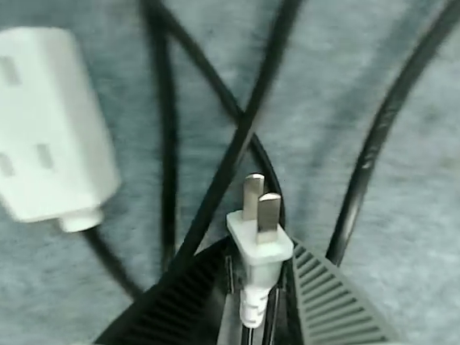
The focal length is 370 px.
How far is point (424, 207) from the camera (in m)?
0.115
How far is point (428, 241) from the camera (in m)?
0.120
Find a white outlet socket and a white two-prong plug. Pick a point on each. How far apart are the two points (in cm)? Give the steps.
White outlet socket: at (48, 122), depth ~ 9.3 cm
White two-prong plug: at (258, 235), depth ~ 10.7 cm
Gap across the image ~ 6.1 cm
Depth gap = 10.7 - 9.3 = 1.4 cm
Total distance = sqrt(gap across the image**2 + depth gap**2) = sqrt(6.1**2 + 1.4**2) = 6.3 cm
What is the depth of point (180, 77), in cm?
10.6
